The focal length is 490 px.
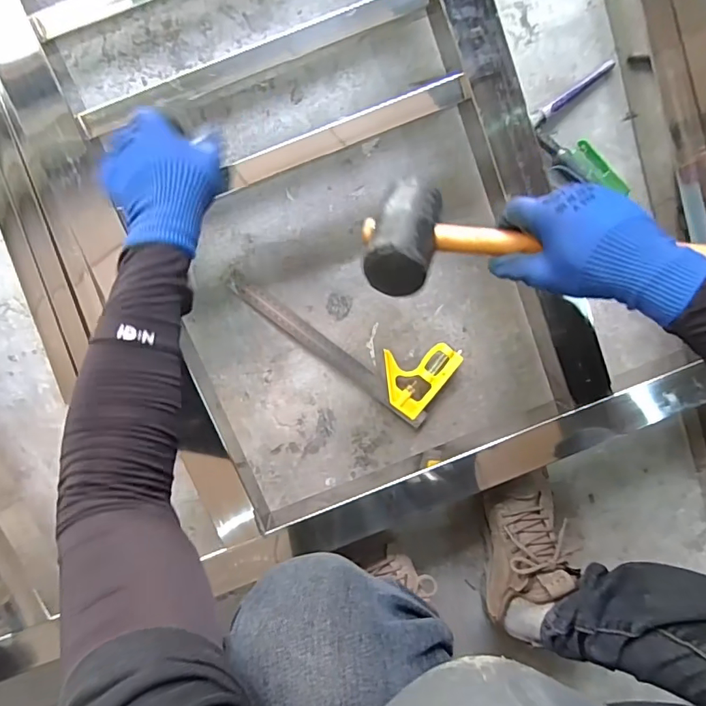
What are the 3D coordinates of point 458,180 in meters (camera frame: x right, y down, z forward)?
(0.127, -0.208, 0.586)

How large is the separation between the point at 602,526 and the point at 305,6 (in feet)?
2.517

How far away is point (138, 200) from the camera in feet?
1.369

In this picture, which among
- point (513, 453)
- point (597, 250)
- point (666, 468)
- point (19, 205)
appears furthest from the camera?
point (513, 453)

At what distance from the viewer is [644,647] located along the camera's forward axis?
19.24 inches

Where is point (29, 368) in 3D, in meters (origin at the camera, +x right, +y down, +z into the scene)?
(-0.406, 0.019, 0.607)

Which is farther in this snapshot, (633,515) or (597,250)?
(633,515)

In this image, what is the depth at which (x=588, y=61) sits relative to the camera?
576 millimetres

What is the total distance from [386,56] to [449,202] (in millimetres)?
184

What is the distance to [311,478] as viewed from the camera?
2.114ft

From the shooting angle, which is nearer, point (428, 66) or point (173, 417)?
point (173, 417)

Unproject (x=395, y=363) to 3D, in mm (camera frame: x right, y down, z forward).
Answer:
(55, 13, 620)

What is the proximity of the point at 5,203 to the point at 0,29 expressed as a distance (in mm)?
181

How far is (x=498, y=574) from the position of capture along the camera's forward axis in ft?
1.985

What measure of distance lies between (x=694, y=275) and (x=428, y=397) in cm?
33.0

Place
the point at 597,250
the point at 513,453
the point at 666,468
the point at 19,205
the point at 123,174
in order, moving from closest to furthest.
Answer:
the point at 597,250, the point at 123,174, the point at 19,205, the point at 666,468, the point at 513,453

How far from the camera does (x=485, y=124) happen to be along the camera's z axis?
0.495 m

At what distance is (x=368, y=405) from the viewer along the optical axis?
2.073ft

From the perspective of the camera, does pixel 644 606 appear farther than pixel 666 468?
No

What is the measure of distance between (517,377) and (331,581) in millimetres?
428

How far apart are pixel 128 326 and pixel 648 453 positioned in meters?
0.662

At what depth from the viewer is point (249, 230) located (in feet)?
1.925

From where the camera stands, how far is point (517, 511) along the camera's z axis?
1.932ft
